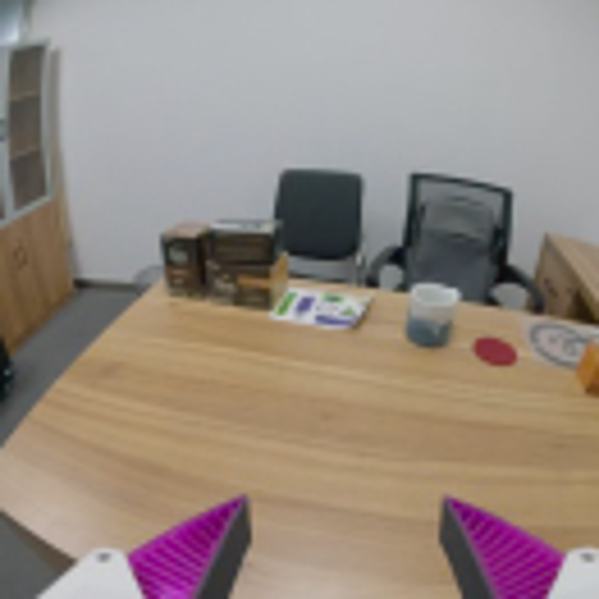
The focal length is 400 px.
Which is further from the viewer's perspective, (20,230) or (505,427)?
(20,230)

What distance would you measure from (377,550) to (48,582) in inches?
48.67

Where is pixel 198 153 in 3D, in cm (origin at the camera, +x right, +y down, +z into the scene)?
(-55.6, -79.9, 201.8)

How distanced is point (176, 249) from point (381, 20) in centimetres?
150.6

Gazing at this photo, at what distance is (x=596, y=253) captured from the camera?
49.44 inches

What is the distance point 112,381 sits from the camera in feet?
2.075

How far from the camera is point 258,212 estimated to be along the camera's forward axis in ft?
6.865

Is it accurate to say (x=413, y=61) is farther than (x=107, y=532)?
Yes

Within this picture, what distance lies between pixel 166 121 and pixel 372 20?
1.181 metres

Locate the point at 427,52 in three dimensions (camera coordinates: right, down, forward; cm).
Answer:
(53.3, -116.7, 151.0)

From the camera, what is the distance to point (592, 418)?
0.523 meters

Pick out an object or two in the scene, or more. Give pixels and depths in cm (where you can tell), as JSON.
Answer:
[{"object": "white wall", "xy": [386, 29], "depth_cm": 151.0}, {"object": "pale cup-like container", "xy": [427, 308], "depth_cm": 67.0}, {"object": "wooden cabinet", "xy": [11, 166]}]

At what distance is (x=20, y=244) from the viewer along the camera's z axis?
1.951 meters

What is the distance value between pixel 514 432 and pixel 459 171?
1520mm

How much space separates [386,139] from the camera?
1755 mm

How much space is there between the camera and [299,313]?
81.7 cm

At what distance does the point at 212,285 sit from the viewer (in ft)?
2.747

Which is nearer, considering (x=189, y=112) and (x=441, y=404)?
(x=441, y=404)
